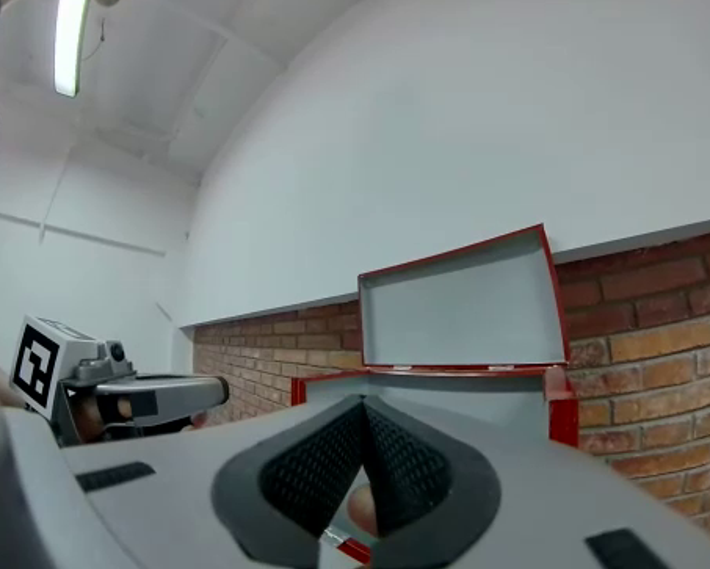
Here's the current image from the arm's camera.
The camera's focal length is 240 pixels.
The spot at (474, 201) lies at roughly 0.382 m from the camera.
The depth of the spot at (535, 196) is 0.310 m.
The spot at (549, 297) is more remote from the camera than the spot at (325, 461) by 0.200 m.
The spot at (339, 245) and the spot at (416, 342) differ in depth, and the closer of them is the spot at (416, 342).
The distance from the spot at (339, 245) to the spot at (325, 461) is 0.551 m.
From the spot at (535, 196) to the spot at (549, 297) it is 0.165 m.
